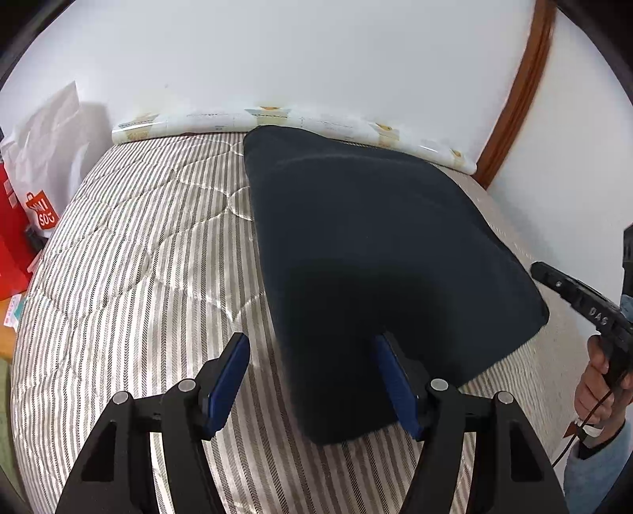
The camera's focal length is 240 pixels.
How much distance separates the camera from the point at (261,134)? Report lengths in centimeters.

29.7 cm.

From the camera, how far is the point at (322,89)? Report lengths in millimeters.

407 mm.

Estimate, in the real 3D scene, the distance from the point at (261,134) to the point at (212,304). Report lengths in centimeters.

24.2 cm.

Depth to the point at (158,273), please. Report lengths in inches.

7.4 in.

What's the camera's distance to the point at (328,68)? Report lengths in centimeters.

37.3 cm.

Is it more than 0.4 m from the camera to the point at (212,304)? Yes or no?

No.

